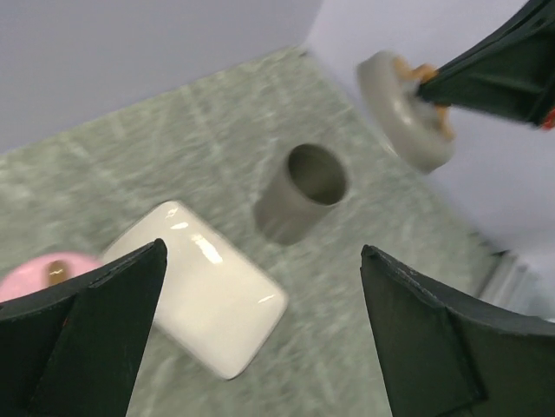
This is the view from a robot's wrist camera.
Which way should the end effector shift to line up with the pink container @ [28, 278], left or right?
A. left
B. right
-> A
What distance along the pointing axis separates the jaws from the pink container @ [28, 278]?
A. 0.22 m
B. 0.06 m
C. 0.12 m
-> B
